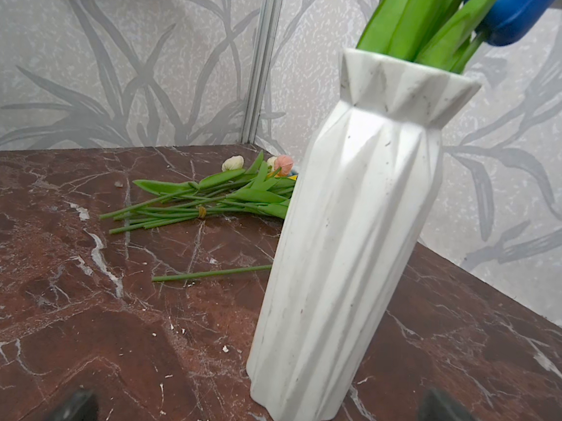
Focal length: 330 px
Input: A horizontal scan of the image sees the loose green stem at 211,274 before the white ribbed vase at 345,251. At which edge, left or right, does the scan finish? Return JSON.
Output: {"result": "right"}
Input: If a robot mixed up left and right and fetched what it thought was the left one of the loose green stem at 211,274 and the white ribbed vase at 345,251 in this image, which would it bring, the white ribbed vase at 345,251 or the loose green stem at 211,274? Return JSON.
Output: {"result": "the white ribbed vase"}
